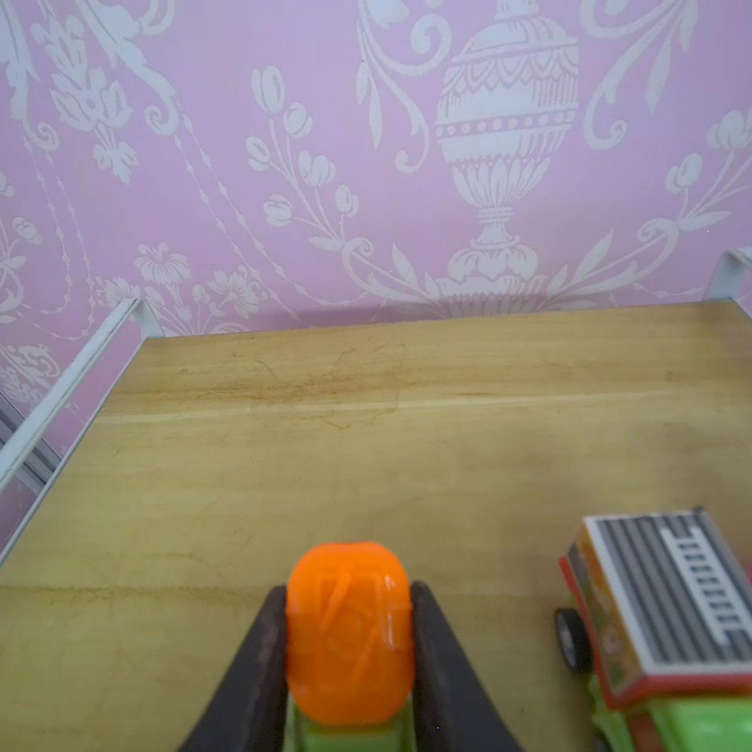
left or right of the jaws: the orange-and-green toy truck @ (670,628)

Right

